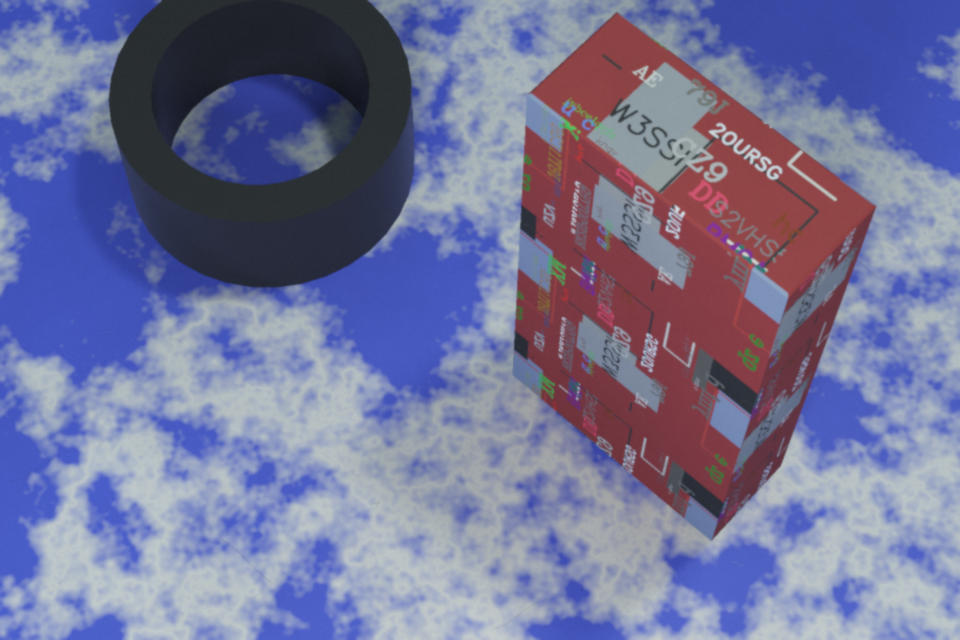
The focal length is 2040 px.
### Find the depth of the box near (x=674, y=271).
approximately 56.4 cm

### Find the depth of pixel (x=945, y=272).
approximately 73.6 cm

### Find the depth of pixel (x=873, y=226).
approximately 74.4 cm

### Find the depth of pixel (x=661, y=186).
approximately 54.0 cm

### Find the depth of pixel (x=783, y=461).
approximately 70.3 cm

### Find the depth of pixel (x=553, y=259).
approximately 61.9 cm

